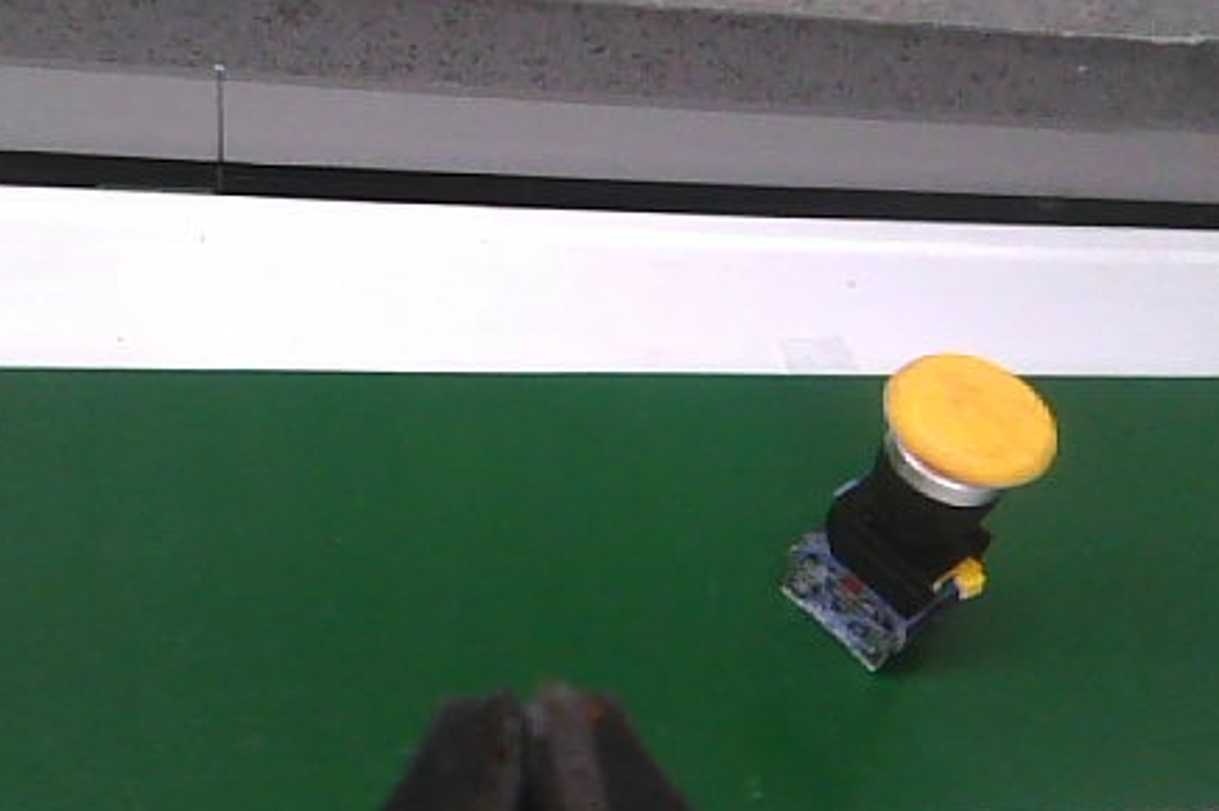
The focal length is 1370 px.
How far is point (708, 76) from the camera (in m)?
0.515
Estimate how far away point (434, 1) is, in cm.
47.7
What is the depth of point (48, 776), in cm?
28.8
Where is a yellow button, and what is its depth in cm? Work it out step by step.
Pixel: (963, 415)
Opposite edges: (892, 376), (1049, 466)
Span in the image = √((1049 - 892)² + (466 - 376)²) = 181 px
True span ≈ 3.8 cm
Depth = focal length × true span / span in the image = 1370 × 3.8 / 181 = 28.8 cm
